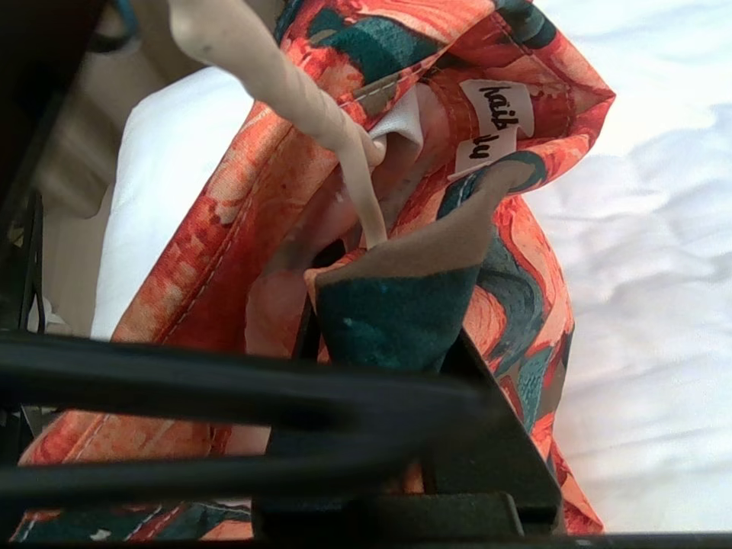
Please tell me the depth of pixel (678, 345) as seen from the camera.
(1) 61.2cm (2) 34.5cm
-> (2)
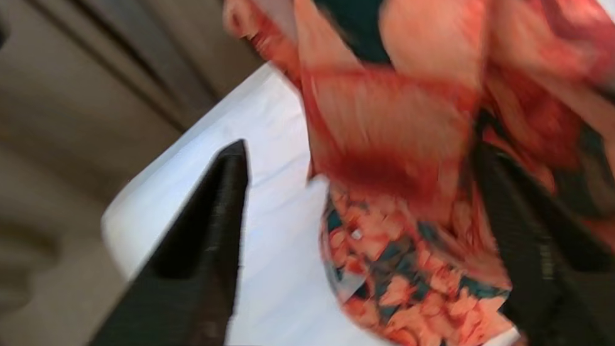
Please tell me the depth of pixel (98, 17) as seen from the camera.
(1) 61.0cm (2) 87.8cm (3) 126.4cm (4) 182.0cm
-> (3)
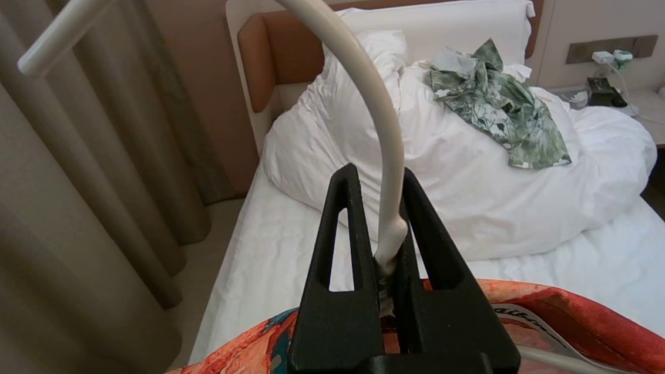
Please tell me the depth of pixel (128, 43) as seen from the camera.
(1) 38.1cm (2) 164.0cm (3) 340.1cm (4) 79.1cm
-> (2)
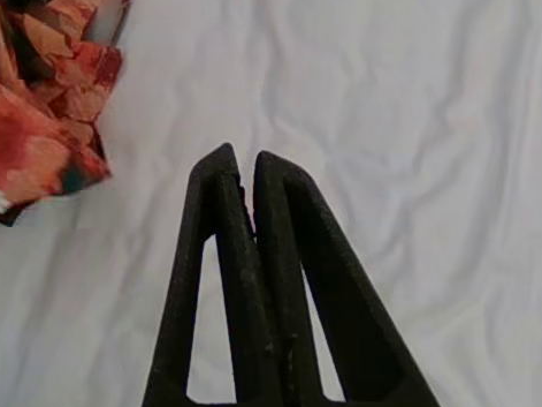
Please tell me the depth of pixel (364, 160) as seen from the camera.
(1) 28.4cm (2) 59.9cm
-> (2)
